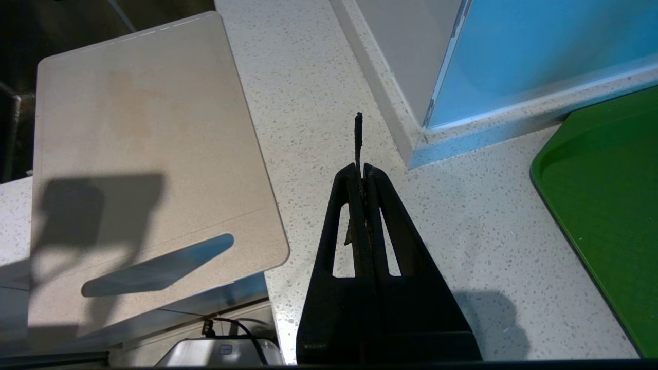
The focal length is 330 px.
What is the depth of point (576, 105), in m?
0.344
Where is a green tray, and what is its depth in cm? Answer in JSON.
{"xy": [606, 195], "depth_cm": 33.6}
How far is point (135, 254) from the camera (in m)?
0.342
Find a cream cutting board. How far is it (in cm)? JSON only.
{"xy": [144, 153], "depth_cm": 39.1}
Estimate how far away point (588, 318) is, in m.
0.293
